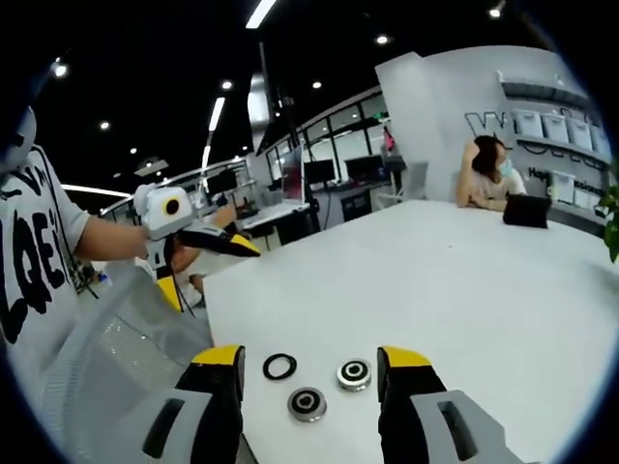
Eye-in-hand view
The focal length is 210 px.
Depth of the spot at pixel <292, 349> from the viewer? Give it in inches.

10.8 in.

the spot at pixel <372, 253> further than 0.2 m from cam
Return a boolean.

True

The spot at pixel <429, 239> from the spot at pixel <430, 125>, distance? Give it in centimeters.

194.5 cm.

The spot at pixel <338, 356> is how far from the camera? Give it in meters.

0.247 m.

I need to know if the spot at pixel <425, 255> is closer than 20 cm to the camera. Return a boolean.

False

